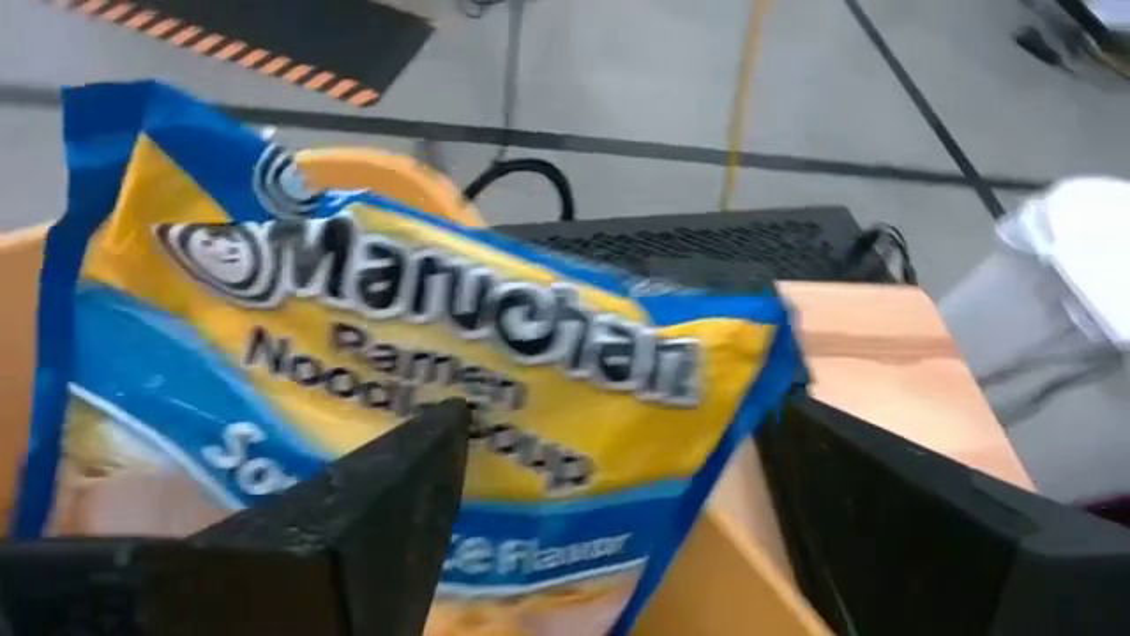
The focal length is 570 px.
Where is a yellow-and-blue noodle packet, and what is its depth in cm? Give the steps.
Position in the image: (269, 310)
Opposite edges: (42, 298), (725, 462)
Apparent size = sqrt((725 - 42)^2 + (462 - 298)^2) = 702 px
Physical size ≈ 13.2 cm
Depth = focal length * physical size / apparent size = 570 * 13.2 / 702 = 10.7 cm
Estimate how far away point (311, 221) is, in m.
0.10
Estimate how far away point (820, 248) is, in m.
0.74
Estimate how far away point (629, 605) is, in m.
0.12
